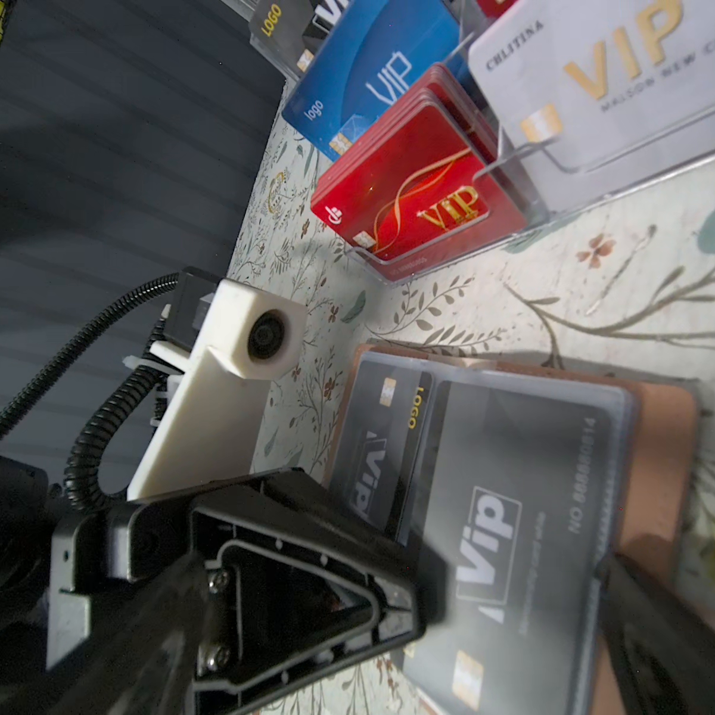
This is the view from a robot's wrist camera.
Operator: If the image were spun half a turn in its own plane, would the red card located at (413, 204) lie to the right or left of the white card located at (661, 75)?
A) right
B) left
Robot: A
Operator: With depth measured from the camera, does `depth(the blue card located at (370, 81)) > depth(the white card located at (661, 75))` hold?
A) yes
B) no
Robot: A
Operator: If the white card located at (661, 75) gets picked up only if it is not closer to the camera than the blue card located at (370, 81), does the white card located at (661, 75) get picked up?
A) no
B) yes
Robot: A
Operator: If this photo were rotated 90 degrees clockwise, would the white card located at (661, 75) be above or below the red card located at (413, 204)?
A) above
B) below
Robot: B
